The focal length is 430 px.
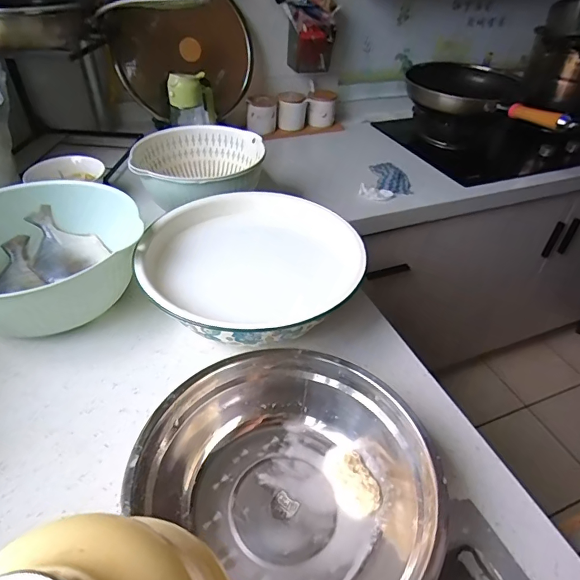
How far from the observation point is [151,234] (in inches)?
21.90

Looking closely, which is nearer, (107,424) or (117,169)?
(107,424)

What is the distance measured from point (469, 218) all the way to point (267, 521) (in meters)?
0.90

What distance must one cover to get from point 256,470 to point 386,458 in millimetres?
133

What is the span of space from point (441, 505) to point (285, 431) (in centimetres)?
17.2

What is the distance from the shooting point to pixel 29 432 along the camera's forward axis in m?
0.44

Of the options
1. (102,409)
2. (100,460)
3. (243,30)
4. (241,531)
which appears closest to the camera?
(241,531)

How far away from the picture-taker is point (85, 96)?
976 millimetres

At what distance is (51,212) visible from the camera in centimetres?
63.3

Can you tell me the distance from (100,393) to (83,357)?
0.199 feet

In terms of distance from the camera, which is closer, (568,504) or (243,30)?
(243,30)

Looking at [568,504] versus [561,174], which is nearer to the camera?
[561,174]

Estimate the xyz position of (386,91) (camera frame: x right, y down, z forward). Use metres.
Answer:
(0.305, -0.628, 1.357)

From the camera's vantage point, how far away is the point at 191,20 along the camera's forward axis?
98.5 cm

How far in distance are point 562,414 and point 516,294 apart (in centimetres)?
46.9

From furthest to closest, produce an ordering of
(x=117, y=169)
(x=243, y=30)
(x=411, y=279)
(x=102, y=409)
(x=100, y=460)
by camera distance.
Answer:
(x=411, y=279) → (x=243, y=30) → (x=117, y=169) → (x=102, y=409) → (x=100, y=460)

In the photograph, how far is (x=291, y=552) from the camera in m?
0.36

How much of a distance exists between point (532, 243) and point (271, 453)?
114.4cm

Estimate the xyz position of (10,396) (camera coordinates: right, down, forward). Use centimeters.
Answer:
(-30.3, 11.6, 46.6)

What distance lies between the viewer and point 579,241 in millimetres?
1335

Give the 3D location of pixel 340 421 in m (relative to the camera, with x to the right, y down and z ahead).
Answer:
(0.052, 0.135, 0.442)

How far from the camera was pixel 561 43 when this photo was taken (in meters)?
1.16

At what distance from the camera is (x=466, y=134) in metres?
1.38
